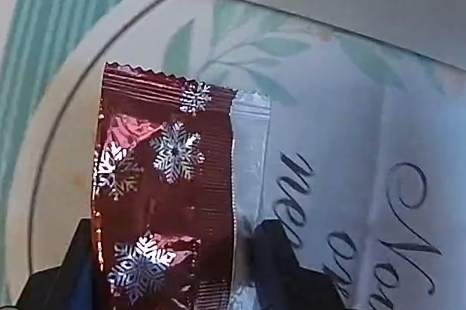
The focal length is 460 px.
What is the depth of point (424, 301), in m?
0.11
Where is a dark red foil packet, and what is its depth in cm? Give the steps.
Pixel: (165, 264)
Opposite edges: (92, 230), (237, 238)
Span in pixels = sqrt((237 - 92)^2 + (238 - 230)^2) = 145 px
True span ≈ 3.5 cm
Distance from the camera = focal length * true span / span in pixels = 460 * 3.5 / 145 = 11.1 cm
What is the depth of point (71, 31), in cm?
11.7
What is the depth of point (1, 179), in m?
0.11
